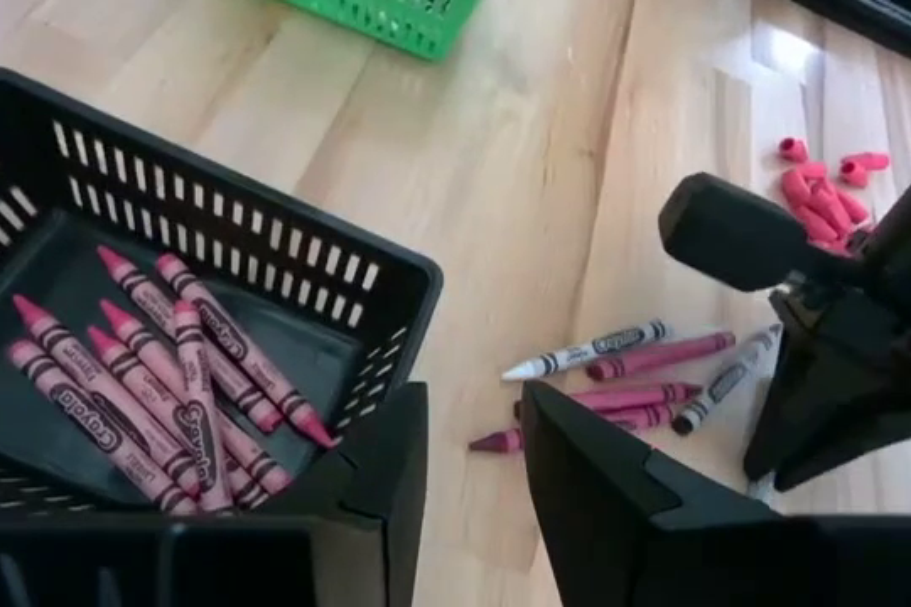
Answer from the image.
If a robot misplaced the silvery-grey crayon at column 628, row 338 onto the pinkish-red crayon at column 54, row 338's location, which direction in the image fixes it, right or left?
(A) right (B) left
(A) right
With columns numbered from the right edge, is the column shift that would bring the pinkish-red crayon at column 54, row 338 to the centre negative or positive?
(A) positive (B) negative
(B) negative
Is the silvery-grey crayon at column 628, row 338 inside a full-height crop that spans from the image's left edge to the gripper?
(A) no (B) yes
(A) no
